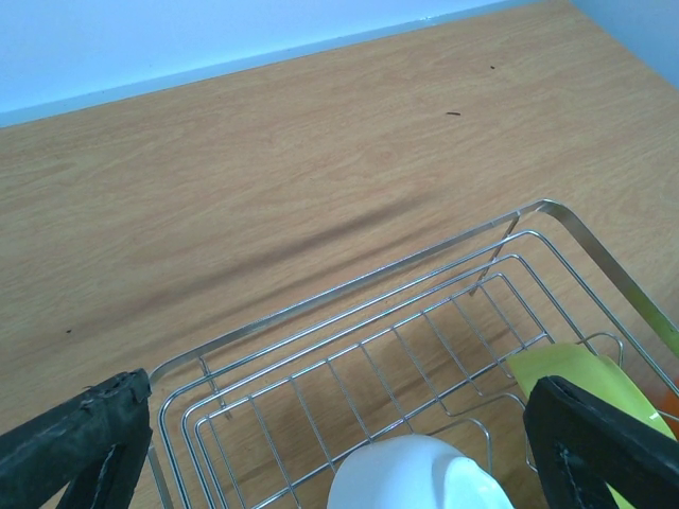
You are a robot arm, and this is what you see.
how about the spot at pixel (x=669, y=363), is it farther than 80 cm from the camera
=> No
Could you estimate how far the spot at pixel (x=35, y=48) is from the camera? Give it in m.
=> 0.384 m
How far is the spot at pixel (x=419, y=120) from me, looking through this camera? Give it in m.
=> 0.488 m
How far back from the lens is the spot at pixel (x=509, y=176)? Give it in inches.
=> 18.4 in
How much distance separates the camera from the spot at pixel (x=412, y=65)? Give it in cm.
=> 53.8 cm
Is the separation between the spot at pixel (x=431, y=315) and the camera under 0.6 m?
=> Yes
